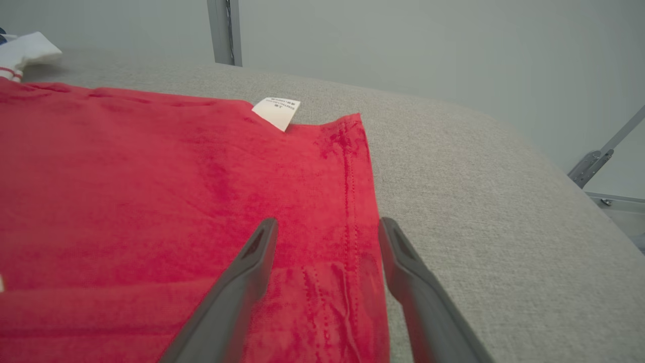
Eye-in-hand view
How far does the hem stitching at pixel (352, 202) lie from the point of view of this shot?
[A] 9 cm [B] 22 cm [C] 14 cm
[C] 14 cm
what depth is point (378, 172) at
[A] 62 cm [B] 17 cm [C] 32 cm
[B] 17 cm
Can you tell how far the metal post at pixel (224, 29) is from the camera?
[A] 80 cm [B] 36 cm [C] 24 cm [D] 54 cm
[D] 54 cm
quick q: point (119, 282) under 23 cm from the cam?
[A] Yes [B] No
[A] Yes
